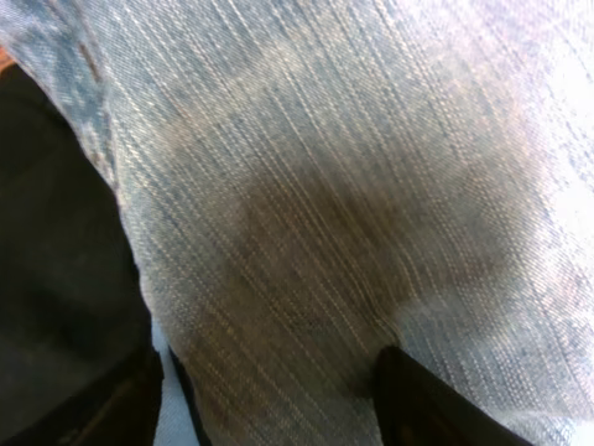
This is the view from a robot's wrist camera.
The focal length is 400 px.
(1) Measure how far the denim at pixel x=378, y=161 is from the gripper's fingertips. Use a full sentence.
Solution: The Euclidean distance from the gripper fingertips to the denim at pixel x=378, y=161 is 0.054 m.
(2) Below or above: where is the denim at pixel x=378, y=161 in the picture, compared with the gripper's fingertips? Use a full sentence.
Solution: The denim at pixel x=378, y=161 appears above the gripper's fingertips in the picture.
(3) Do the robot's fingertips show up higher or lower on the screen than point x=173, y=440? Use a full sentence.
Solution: The robot's fingertips are higher in the image.
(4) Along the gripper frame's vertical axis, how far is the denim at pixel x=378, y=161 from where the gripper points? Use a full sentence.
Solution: In gripper coordinates, the vertical correction needed to align with the denim at pixel x=378, y=161 is 0.046 m up.
